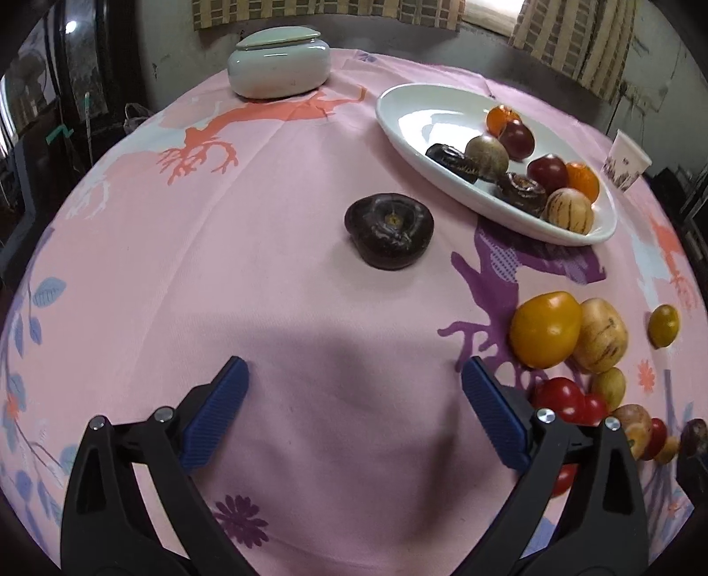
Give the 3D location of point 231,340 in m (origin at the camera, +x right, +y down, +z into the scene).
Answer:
(-0.059, 0.029, 0.119)

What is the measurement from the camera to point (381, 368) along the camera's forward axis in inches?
4.70

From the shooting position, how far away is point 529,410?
7.0 centimetres

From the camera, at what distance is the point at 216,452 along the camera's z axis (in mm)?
91

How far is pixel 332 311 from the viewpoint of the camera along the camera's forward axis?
0.434 ft

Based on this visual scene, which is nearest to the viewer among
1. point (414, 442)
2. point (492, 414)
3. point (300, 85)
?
point (492, 414)

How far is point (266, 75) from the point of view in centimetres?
23.8

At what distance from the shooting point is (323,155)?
0.649ft

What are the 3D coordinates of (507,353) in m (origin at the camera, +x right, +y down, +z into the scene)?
(0.081, 0.038, 0.123)

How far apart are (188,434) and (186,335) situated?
0.230 feet

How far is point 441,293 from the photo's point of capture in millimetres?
140

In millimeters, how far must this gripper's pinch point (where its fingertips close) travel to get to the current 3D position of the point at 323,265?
48

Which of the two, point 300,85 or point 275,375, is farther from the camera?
point 300,85

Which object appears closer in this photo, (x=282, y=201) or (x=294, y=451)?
(x=294, y=451)

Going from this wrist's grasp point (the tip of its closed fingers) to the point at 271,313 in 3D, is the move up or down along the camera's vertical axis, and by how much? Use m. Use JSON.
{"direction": "up", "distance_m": 0.019}

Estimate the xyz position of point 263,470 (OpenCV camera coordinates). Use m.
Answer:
(-0.038, 0.080, 0.090)

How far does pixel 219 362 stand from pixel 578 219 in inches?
9.40

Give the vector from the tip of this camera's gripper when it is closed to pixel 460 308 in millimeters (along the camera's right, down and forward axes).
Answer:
(57, -20, 6)

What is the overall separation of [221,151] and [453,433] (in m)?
0.262

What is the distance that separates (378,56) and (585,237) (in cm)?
48.2

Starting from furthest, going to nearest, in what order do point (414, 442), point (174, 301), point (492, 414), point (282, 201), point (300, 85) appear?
point (300, 85), point (282, 201), point (174, 301), point (414, 442), point (492, 414)

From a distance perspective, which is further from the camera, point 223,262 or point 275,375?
point 223,262

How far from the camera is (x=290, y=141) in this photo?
0.684 feet

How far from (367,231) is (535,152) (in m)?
0.259

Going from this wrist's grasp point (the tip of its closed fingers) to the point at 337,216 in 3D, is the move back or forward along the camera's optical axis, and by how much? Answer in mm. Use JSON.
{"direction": "forward", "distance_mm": 33}

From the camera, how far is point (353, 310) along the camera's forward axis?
133 millimetres

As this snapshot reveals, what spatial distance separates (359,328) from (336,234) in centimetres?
5.8
